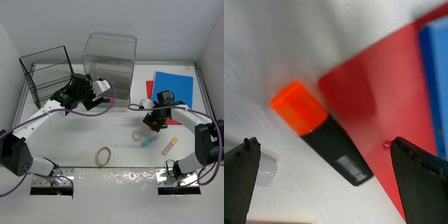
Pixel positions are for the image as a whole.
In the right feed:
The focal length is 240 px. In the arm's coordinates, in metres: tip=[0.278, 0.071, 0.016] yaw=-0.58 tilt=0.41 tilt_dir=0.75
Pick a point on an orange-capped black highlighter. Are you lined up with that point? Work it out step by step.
Orange-capped black highlighter: at (318, 130)
Where the gripper would land: (322, 130)
Offset right in the image: about -0.002 m
Offset up in the image: about 0.000 m
Image right, in the arm's axes = (cos(yaw), sin(yaw)) = (cos(-0.58), sin(-0.58)) = (0.836, -0.548)
Image up, in the arm's axes = (-sin(yaw), cos(yaw)) = (0.548, 0.836)
Move = offset right * image right + offset up * image up = -0.002 * (0.836, -0.548) + 0.000 * (0.548, 0.836) = (-0.002, 0.001) m
Target = tip + move = (0.278, 0.071) + (-0.002, 0.001) = (0.276, 0.072) m
Distance to move = sqrt((-0.002)^2 + 0.001^2) = 0.002 m
Lined up (within 0.02 m)? 0.002 < 0.02, so yes
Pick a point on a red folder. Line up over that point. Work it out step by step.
Red folder: at (384, 90)
Where the gripper would land: (322, 130)
Offset right in the image: about 0.046 m
Offset up in the image: about 0.023 m
Image right, in the arm's axes = (cos(yaw), sin(yaw)) = (cos(-0.58), sin(-0.58)) = (0.836, -0.548)
Image up, in the arm's axes = (-sin(yaw), cos(yaw)) = (0.548, 0.836)
Move = offset right * image right + offset up * image up = 0.046 * (0.836, -0.548) + 0.023 * (0.548, 0.836) = (0.051, -0.006) m
Target = tip + move = (0.278, 0.071) + (0.051, -0.006) = (0.329, 0.065) m
Distance to move = sqrt(0.051^2 + (-0.006)^2) = 0.051 m
Lined up to begin with (within 0.02 m)? 0.051 >= 0.02, so no
